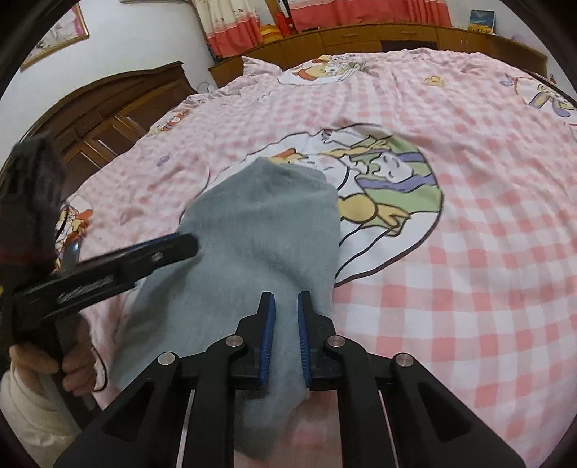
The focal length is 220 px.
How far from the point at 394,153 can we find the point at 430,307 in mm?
179

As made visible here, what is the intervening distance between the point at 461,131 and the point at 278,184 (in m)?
0.260

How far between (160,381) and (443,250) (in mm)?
186

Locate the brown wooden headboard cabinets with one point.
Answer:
(379, 34)

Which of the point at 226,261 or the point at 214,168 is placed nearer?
the point at 226,261

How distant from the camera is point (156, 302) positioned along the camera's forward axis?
0.148 meters

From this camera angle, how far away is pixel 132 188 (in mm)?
447

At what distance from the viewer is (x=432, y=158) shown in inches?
8.03

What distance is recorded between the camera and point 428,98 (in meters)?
0.286

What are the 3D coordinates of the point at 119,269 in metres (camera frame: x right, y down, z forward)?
(-0.089, 0.014, 0.091)

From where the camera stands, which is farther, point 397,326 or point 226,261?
point 226,261

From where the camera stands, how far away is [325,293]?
4.97 inches

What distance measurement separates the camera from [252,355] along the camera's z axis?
7.2 centimetres

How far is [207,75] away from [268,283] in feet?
8.095

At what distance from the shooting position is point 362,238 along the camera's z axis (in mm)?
166

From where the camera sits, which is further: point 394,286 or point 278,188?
point 278,188

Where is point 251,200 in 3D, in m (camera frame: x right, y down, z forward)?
(-0.029, -0.032, 0.167)

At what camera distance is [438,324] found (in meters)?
0.111
